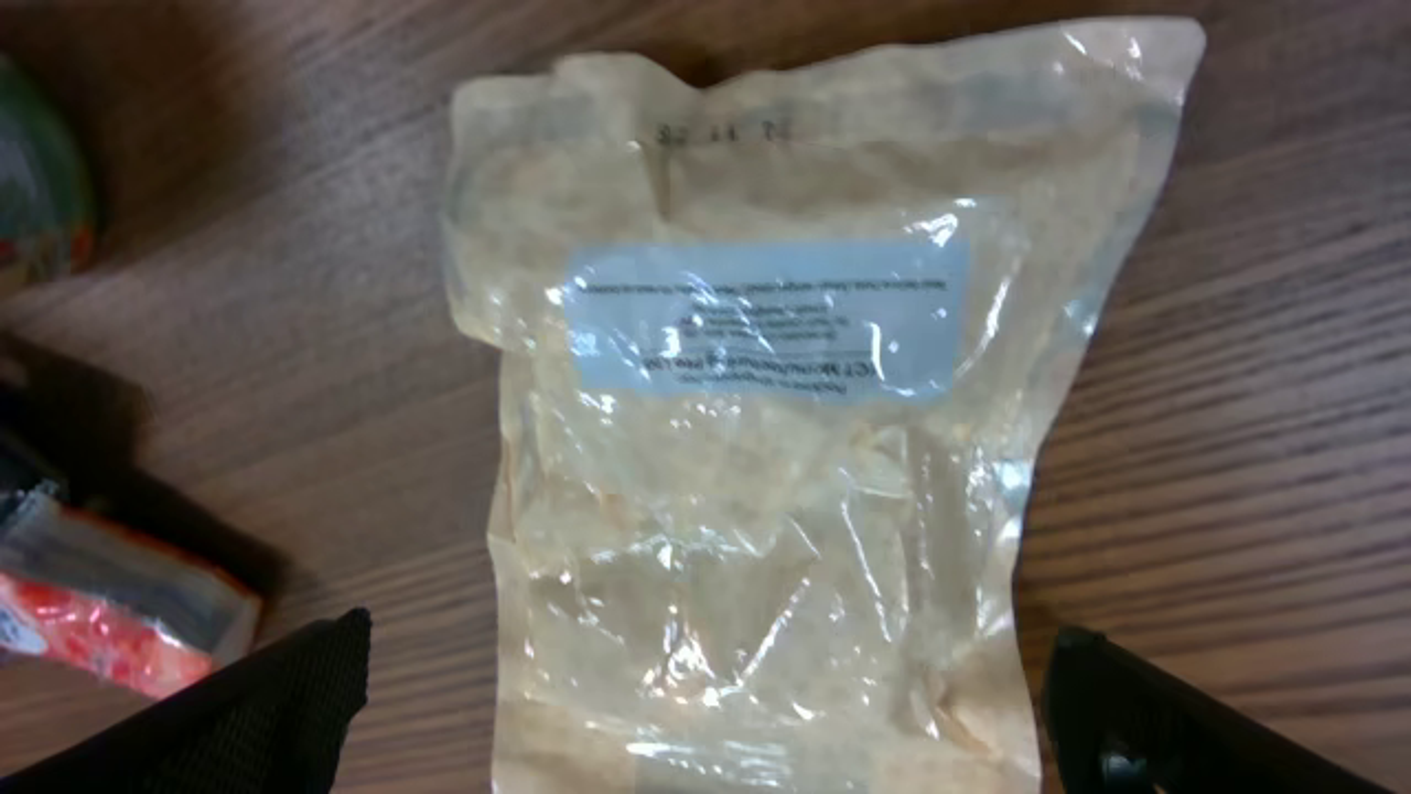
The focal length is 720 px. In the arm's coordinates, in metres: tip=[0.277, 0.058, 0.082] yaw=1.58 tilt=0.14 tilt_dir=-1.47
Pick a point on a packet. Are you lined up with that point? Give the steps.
Packet: pixel (658, 239)
Spot straight below the gripper: (742, 431)
Gap right in the image ≈ -0.017 m
Gap up in the image ≈ 0.040 m
Image right, in the arm's axes = (cos(yaw), sin(yaw)) = (cos(1.58), sin(1.58)) = (-0.009, 1.000)
Image up, in the arm's axes = (-sin(yaw), cos(yaw)) = (-1.000, -0.009)
Move = gap right × image right + gap up × image up = -0.017 × (-0.009, 1.000) + 0.040 × (-1.000, -0.009) = (-0.040, -0.017) m
Target = tip + move = (0.277, 0.058) + (-0.040, -0.017) = (0.237, 0.041) m
Length of the move = √((-0.040)² + (-0.017)²) = 0.043 m
Lined up (within 0.02 m)? 0.043 ≥ 0.02, so no
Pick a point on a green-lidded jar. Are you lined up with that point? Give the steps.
Green-lidded jar: pixel (47, 188)
Spot straight below the gripper: (742, 431)
Gap right in the image ≈ -0.171 m
Gap up in the image ≈ 0.044 m
Image right, in the arm's axes = (cos(yaw), sin(yaw)) = (cos(1.58), sin(1.58)) = (-0.009, 1.000)
Image up, in the arm's axes = (-sin(yaw), cos(yaw)) = (-1.000, -0.009)
Move = gap right × image right + gap up × image up = -0.171 × (-0.009, 1.000) + 0.044 × (-1.000, -0.009) = (-0.042, -0.171) m
Target = tip + move = (0.277, 0.058) + (-0.042, -0.171) = (0.235, -0.113) m
Length of the move = √((-0.042)² + (-0.171)²) = 0.176 m
Lined up (within 0.02 m)? 0.176 ≥ 0.02, so no
